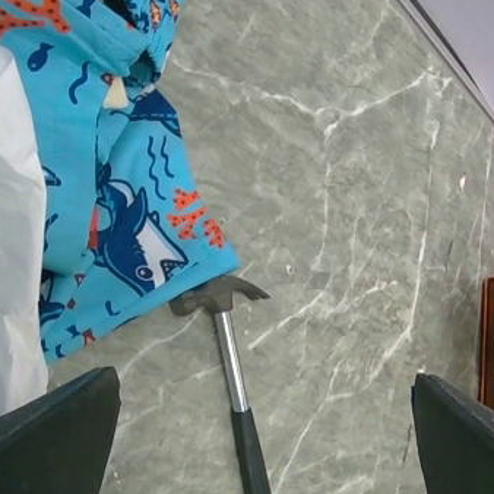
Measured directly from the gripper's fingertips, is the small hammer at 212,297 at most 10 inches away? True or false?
true
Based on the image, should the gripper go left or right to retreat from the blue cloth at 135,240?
right
